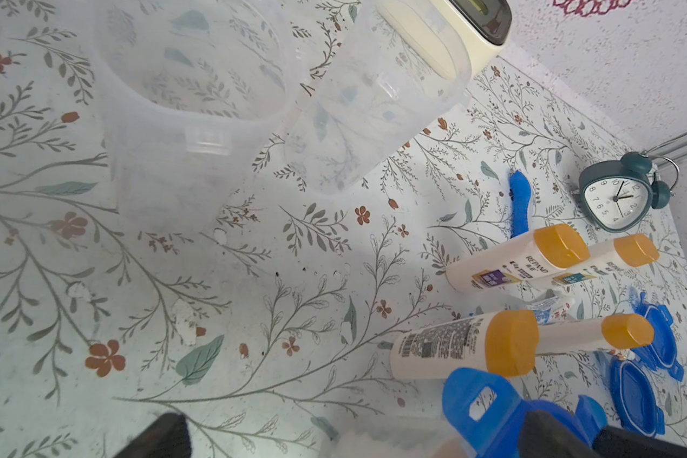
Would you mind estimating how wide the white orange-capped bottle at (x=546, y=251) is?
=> 3.6 centimetres
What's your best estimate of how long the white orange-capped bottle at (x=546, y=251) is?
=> 11.6 centimetres
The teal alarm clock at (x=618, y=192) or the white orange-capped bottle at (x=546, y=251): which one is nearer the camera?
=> the white orange-capped bottle
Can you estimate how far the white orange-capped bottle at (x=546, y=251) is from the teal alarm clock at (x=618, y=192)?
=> 31.3 centimetres
